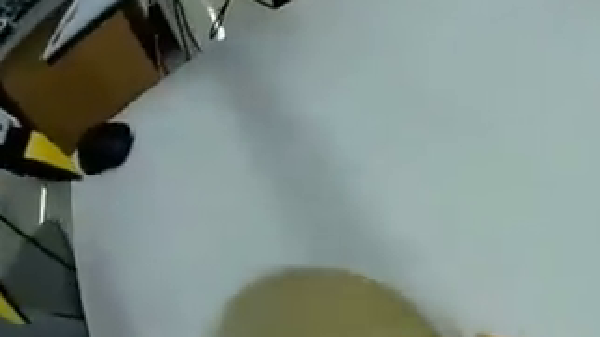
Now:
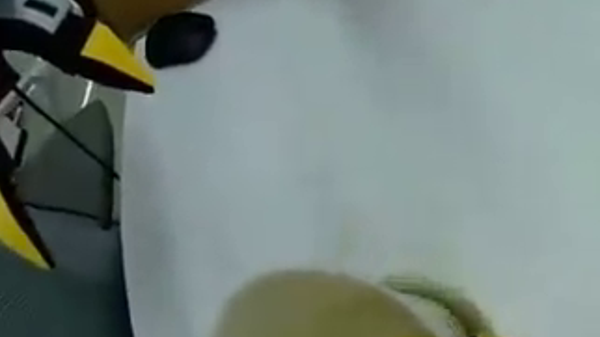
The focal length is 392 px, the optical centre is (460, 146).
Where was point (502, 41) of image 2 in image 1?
[359, 92]
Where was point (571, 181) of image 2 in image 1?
[427, 196]
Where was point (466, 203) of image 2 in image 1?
[340, 234]
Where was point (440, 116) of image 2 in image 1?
[312, 167]
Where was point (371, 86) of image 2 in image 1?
[257, 155]
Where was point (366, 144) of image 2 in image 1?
[257, 203]
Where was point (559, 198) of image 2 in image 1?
[419, 213]
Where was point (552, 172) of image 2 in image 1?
[410, 192]
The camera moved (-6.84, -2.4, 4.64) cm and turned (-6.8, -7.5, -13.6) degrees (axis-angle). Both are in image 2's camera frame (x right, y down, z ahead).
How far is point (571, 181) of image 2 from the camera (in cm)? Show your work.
Match in image 1: (427, 196)
Lens distortion: small
With the camera's turn undone = (427, 196) rotated by (6.8, 7.5, 13.6) degrees = (473, 146)
Disparity in x = 473 - 571 = -98 px
Pixels from centre = 473 - 460 = 13 px
Depth = (focal length * move right - pixels from centre * move ahead) / disparity = (392 * (-6.84) - 13 * 4.64) / (-98) = (-2681.28 - 60.32) / (-98) = -2741.6 / (-98) = 28.0 cm
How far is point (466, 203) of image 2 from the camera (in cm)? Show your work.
Match in image 1: (340, 234)
Lens distortion: too large to triangulate
Estimated depth ≈ 26.1 cm
